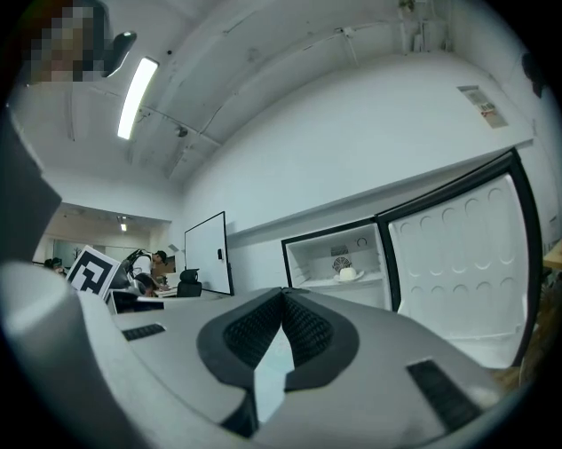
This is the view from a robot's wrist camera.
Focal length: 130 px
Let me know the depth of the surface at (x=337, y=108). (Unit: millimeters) 956
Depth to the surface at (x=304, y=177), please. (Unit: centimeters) 108.5
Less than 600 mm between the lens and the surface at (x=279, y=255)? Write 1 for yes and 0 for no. 0
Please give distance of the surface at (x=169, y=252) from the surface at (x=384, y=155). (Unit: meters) 3.939
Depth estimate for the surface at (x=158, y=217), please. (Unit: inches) 87.5
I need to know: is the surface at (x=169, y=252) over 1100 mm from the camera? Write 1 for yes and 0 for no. 1
